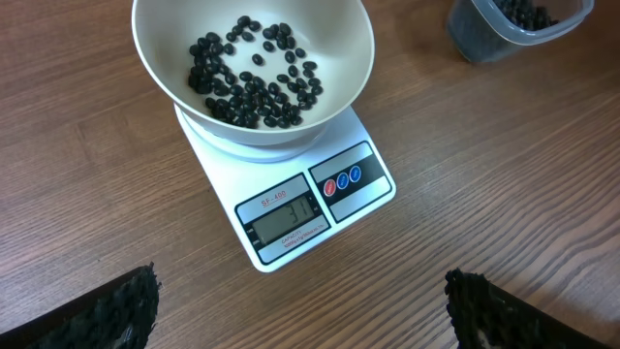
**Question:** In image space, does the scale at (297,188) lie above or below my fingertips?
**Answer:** In the frame, the scale at (297,188) is above the fingertips.

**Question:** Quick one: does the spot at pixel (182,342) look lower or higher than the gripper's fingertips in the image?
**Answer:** In the image, the spot at pixel (182,342) appears lower than the gripper's fingertips.

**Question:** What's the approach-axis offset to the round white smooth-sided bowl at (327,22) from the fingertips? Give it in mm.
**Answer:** 237 millimetres forward.

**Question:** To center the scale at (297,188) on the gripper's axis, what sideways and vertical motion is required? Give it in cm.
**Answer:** It's 1.1 centimetres to the left and 6.0 centimetres down in the gripper's frame.

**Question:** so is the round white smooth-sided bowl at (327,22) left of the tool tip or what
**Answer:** no

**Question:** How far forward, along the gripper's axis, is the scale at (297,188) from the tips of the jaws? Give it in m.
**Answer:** Estimated 0.172 metres.

